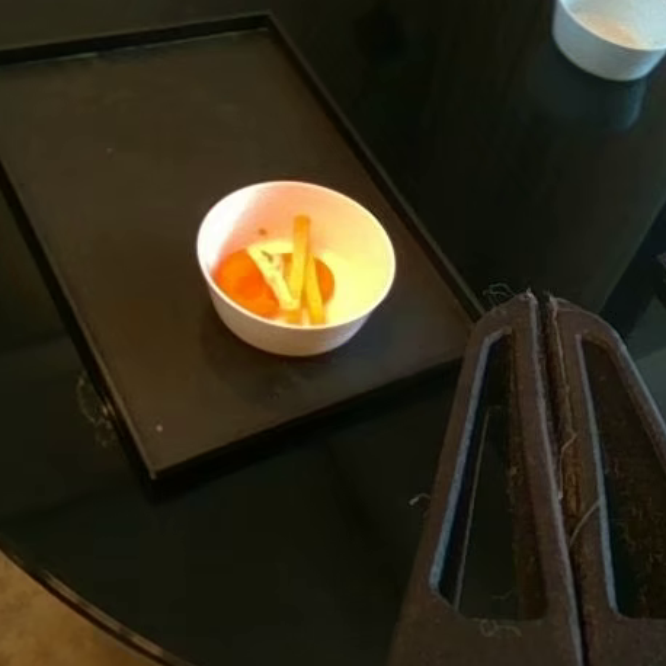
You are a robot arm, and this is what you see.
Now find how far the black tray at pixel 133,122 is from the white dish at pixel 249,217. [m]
Roughly 0.146 meters in a straight line.
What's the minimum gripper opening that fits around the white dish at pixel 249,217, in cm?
The white dish at pixel 249,217: about 11.9 centimeters.
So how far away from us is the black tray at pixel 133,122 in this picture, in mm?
The black tray at pixel 133,122 sits about 669 millimeters away.
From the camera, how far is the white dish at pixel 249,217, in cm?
Looks like 60.0 centimeters.
